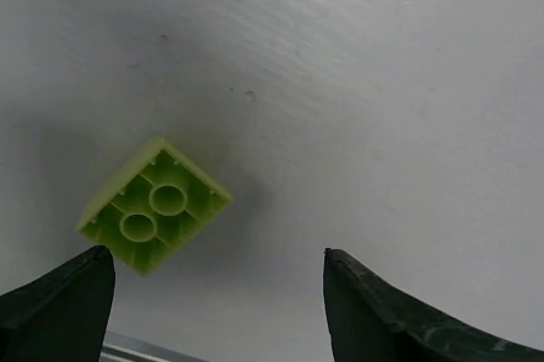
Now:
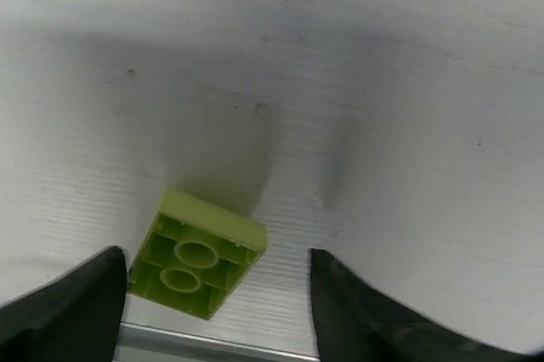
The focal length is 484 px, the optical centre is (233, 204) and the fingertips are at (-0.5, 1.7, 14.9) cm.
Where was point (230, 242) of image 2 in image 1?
[205, 188]
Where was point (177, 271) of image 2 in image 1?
[139, 217]
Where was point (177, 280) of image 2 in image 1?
[131, 228]
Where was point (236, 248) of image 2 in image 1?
[206, 196]
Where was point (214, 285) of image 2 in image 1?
[160, 238]
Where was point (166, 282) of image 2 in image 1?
[122, 229]
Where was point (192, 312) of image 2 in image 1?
[133, 265]
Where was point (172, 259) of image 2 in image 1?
[139, 203]
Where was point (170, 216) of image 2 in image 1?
[169, 154]
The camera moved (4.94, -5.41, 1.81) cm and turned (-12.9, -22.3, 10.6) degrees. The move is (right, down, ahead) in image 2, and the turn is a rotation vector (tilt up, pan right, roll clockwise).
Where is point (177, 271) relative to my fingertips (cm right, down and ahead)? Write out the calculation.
Same point in image 1: (139, 217)
Lens distortion: small
Corrected for the turn = (139, 217) rotated by (12.9, 22.3, -10.6) degrees = (323, 106)
Shift in y = 106 - 271 = -165 px
Pixels from centre = 106 - 204 = -98 px
Depth = (focal length × move down - pixels from centre × move ahead) / shift = (484 × (-5.41) - (-98) × 1.81) / (-165) = (-2618.44 - (-177.38)) / (-165) = -2441.06 / (-165) = 14.8 cm
Right of the camera = (x - centre x) × depth / focal length = (177 - 233) × 14.8 / 484 = -1.7 cm
Down from the camera = (y - centre y) × depth / focal length = (271 - 204) × 14.8 / 484 = 2.0 cm
From the fingertips = (right, down, depth) - fingertips = (-1.7, 2.0, 14.8) - (-0.5, 1.7, 14.9) = (-1.2, 0.3, -0.1) cm
Is that point where the fingertips would close? yes
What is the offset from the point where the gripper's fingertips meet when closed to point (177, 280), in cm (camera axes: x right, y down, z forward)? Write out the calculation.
Same point in image 1: (131, 228)
Lens distortion: small
Corrected for the turn = (131, 228) rotated by (12.9, 22.3, -10.6) degrees = (317, 118)
Shift in y = 118 - 280 = -162 px
Pixels from centre = 118 - 204 = -86 px
Depth = (focal length × move down - pixels from centre × move ahead) / shift = (484 × (-5.41) - (-86) × 1.81) / (-162) = (-2618.44 - (-155.66)) / (-162) = -2462.78 / (-162) = 15.2 cm
Right of the camera = (x - centre x) × depth / focal length = (177 - 233) × 15.2 / 484 = -1.8 cm
Down from the camera = (y - centre y) × depth / focal length = (280 - 204) × 15.2 / 484 = 2.4 cm
From the fingertips = (right, down, depth) - fingertips = (-1.8, 2.4, 15.2) - (-0.5, 1.7, 14.9) = (-1.3, 0.7, 0.3) cm
Is that point where the fingertips would close? yes
